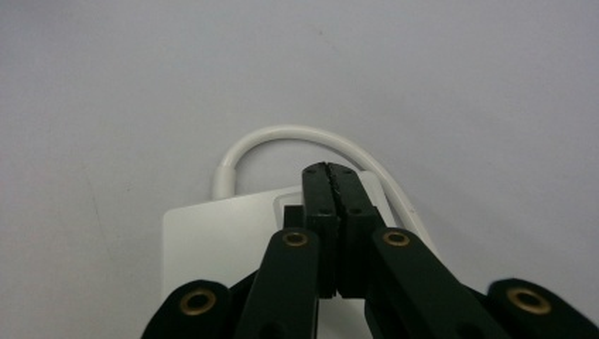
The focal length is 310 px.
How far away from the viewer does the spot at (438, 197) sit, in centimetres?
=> Approximately 14.4 centimetres.
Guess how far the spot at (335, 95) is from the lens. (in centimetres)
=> Approximately 17.2 centimetres.
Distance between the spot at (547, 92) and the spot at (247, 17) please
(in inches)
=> Approximately 7.4 inches.
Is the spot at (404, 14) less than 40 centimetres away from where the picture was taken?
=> Yep.
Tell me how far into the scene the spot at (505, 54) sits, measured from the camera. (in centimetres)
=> Approximately 19.0 centimetres.
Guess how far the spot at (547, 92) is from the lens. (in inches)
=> Approximately 6.9 inches.
